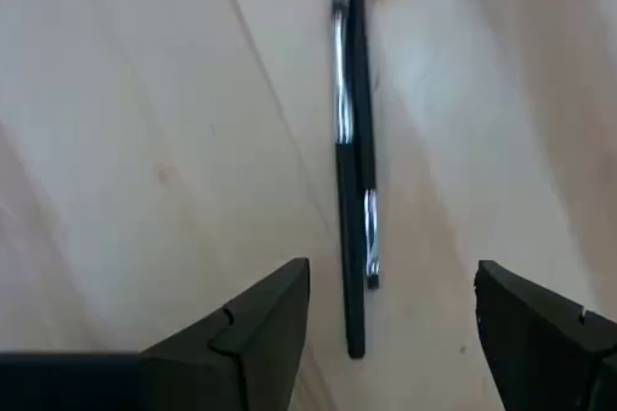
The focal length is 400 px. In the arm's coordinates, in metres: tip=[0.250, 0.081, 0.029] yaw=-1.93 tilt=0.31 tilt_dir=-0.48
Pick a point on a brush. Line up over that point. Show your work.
Brush: pixel (352, 170)
Spot straight below the gripper: (375, 249)
Gap right in the picture ≈ -0.009 m
Gap up in the picture ≈ 0.030 m
Picture right, in the arm's axes = (cos(yaw), sin(yaw)) = (cos(-1.93), sin(-1.93)) = (-0.352, -0.936)
Picture up, in the arm's axes = (-sin(yaw), cos(yaw)) = (0.936, -0.352)
Move = gap right × picture right + gap up × picture up = -0.009 × (-0.352, -0.936) + 0.030 × (0.936, -0.352) = (0.031, -0.002) m
New position = tip + move = (0.250, 0.081) + (0.031, -0.002) = (0.281, 0.079) m
Length of the move = √(0.031² + (-0.002)²) = 0.031 m
Lined up to begin with (within 0.02 m)? 0.031 ≥ 0.02, so no
